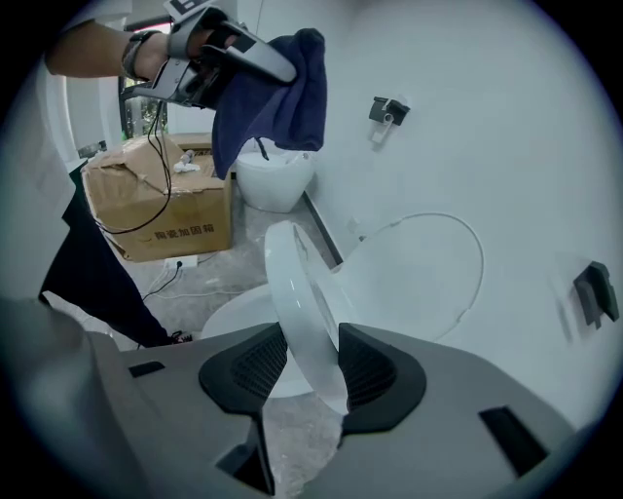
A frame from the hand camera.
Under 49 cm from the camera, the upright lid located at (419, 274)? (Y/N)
Y

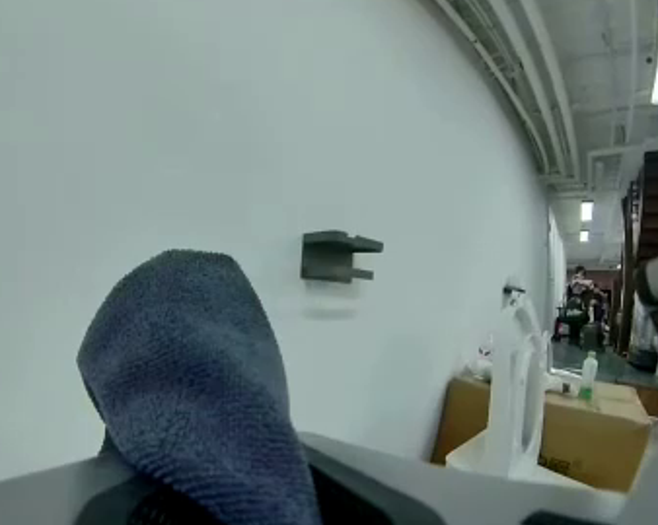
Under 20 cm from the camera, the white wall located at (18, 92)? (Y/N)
N

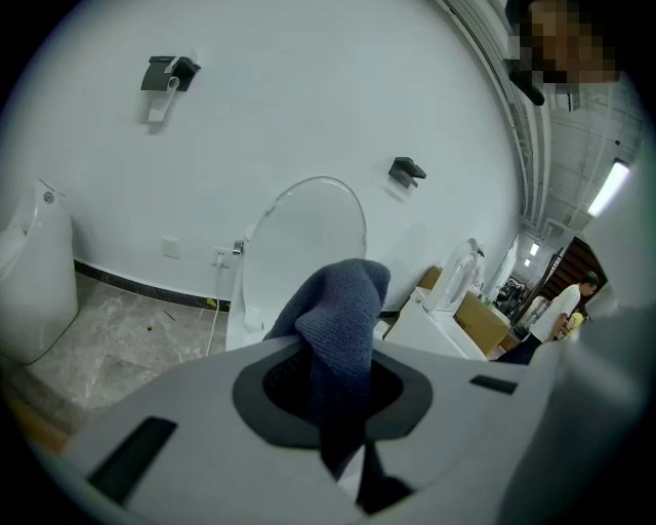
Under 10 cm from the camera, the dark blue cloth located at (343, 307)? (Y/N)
Y

